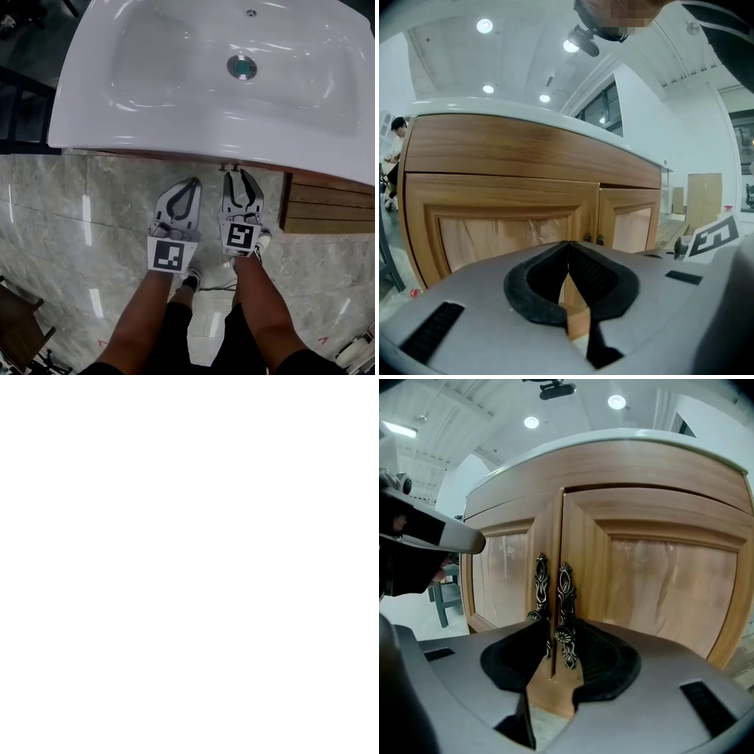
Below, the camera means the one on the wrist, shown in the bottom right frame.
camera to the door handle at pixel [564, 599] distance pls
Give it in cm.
Approximately 11.0 cm
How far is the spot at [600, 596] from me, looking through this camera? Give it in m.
Approximately 0.111 m
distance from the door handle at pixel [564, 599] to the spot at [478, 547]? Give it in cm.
Approximately 10.2 cm
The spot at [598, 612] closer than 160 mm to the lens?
Yes
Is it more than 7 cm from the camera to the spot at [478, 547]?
Yes
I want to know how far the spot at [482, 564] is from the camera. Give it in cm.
Approximately 18.8 cm
